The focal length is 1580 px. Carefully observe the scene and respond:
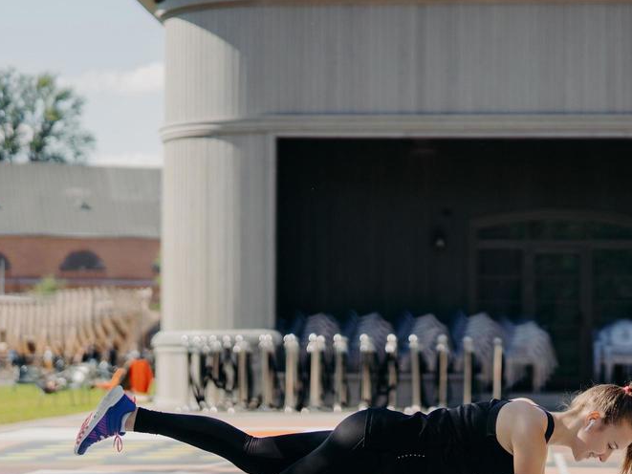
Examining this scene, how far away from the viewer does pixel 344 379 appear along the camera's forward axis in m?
26.8

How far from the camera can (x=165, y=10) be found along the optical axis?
92.1 ft

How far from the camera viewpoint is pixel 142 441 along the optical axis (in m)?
20.4

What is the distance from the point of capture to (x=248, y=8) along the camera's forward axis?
88.4 ft

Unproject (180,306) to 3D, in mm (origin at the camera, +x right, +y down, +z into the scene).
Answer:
(-2292, 1177, 26906)

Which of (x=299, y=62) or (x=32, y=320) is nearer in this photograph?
(x=299, y=62)

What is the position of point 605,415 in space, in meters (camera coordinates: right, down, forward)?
(1.17, 0.72, 6.29)

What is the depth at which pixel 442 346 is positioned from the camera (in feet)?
85.4

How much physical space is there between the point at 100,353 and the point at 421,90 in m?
46.8

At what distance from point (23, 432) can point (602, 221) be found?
12.0 metres

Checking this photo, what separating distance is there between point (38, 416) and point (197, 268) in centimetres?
468

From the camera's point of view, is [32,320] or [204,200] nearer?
[204,200]

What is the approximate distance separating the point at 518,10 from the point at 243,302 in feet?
22.1

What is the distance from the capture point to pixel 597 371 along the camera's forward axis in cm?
2799

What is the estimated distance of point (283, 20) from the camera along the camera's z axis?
26776mm

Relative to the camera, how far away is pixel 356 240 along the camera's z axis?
2983 cm

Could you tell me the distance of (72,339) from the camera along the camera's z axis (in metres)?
70.8

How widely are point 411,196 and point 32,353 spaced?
45.3 m

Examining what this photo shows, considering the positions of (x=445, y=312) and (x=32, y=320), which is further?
(x=32, y=320)

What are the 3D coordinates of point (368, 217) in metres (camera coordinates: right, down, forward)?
(1.00, -0.37, 29.84)

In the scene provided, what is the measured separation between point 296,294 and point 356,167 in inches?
105
